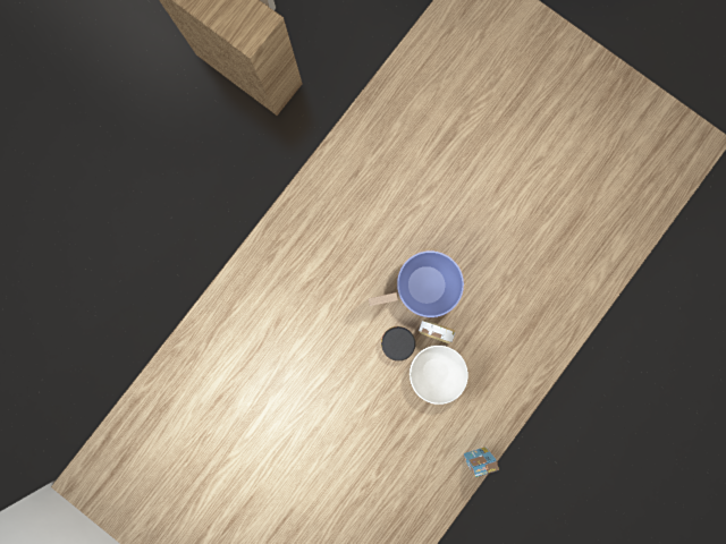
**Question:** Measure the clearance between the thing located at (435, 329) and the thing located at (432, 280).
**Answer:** around 1.1 cm

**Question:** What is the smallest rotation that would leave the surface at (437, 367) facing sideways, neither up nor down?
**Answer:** around 90°

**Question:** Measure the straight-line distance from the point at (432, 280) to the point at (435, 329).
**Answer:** around 14.1 cm

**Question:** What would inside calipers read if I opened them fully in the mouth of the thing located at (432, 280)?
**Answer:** around 15.2 cm

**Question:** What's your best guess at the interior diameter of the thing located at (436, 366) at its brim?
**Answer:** around 13.5 cm

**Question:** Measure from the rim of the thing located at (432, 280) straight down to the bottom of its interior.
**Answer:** around 6.9 cm

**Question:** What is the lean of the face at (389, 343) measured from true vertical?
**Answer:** around 89°

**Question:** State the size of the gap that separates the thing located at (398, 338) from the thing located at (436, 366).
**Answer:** around 1.2 cm

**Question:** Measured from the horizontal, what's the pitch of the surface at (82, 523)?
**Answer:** around 90°

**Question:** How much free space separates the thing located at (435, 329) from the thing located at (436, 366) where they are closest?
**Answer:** around 0.9 cm

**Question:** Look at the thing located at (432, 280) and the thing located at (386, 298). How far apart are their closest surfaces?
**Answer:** around 0.8 cm

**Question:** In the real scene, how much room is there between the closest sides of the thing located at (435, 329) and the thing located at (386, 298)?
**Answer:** around 8.2 cm

